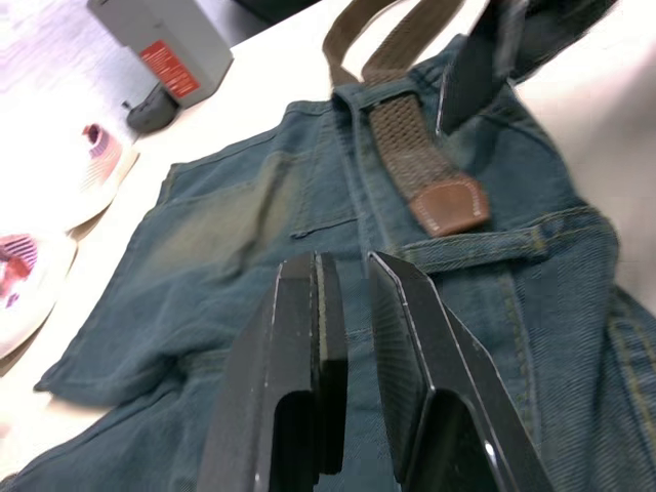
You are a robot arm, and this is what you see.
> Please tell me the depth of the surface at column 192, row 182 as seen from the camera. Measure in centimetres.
42.6 centimetres
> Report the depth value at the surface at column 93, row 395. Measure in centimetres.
28.1 centimetres
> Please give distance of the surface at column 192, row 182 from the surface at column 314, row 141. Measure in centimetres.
16.2 centimetres
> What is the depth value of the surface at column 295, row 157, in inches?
13.2 inches
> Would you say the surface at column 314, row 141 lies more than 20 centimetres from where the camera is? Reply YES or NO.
YES
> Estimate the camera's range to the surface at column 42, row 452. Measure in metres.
0.287 metres
